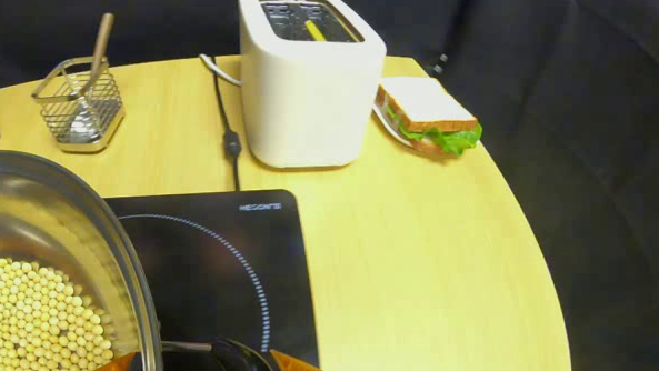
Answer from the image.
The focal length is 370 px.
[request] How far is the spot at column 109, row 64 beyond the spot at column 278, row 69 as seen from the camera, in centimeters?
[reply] 31.9 centimeters
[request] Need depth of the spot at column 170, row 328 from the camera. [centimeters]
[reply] 21.2 centimeters
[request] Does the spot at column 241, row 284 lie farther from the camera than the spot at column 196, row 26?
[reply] No
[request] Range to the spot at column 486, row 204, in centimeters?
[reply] 41.0 centimeters
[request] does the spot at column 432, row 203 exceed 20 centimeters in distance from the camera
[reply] Yes
